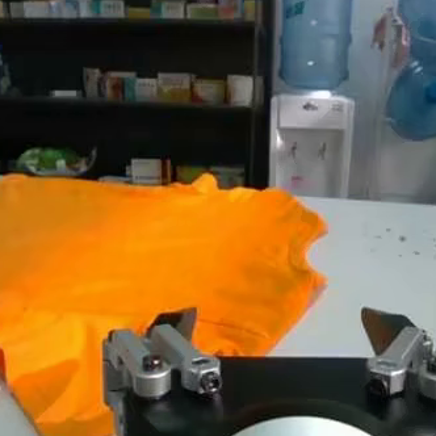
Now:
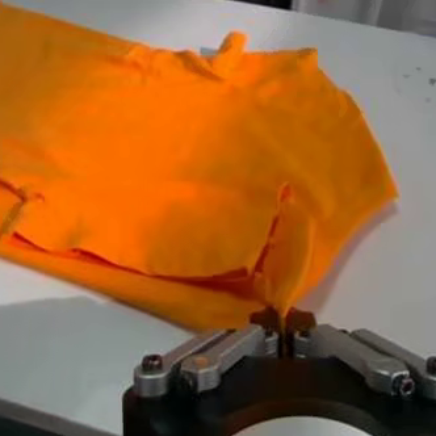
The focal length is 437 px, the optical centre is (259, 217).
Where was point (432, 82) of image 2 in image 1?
[402, 239]
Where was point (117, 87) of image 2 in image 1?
[104, 271]
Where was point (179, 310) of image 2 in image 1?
out of view
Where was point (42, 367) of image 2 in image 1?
out of view
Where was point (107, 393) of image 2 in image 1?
out of view
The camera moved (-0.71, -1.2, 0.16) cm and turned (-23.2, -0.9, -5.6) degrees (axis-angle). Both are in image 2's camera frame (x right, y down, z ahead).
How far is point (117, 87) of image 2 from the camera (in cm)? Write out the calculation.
Match in image 1: (104, 271)
Lens distortion: small
Without the rotation = (104, 271) rotated by (23.2, 0.9, 5.6) degrees = (110, 75)
Disparity in y = 75 - 87 = -12 px
Pixels from centre = 75 - 217 = -142 px
Depth = (focal length × move down - pixels from centre × move ahead) / disparity = (437 × (-1.2) - (-142) × 0.16) / (-12) = (-524.4 - (-22.72)) / (-12) = -501.68 / (-12) = 41.8 cm
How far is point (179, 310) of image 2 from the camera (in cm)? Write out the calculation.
Match in image 1: out of view, so can't triangulate
Depth by eye ≈ 26.3 cm
